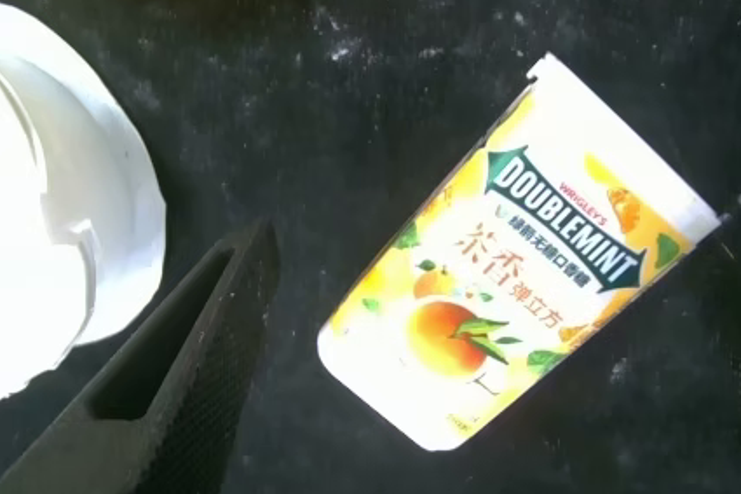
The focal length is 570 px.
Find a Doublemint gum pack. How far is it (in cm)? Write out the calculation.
Position in the image: (508, 276)
Opposite edges: (372, 406), (636, 135)
Size in the image = sqrt((636 - 372)^2 + (406 - 135)^2) = 378 px
Actual size ≈ 7.9 cm
Depth = focal length * actual size / size in the image = 570 * 7.9 / 378 = 11.9 cm
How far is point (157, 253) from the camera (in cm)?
16.2
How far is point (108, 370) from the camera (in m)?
0.09
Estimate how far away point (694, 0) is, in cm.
12.0
